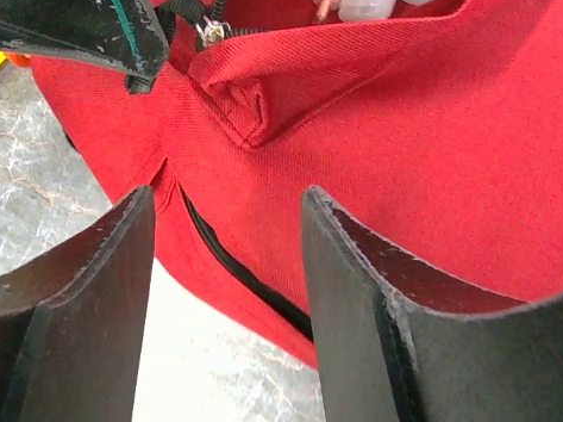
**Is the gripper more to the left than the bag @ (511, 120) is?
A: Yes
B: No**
A

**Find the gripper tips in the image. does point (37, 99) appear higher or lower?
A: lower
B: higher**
B

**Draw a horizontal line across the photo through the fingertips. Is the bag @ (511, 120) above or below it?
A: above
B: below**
A

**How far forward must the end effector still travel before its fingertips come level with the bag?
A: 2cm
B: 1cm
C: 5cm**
C

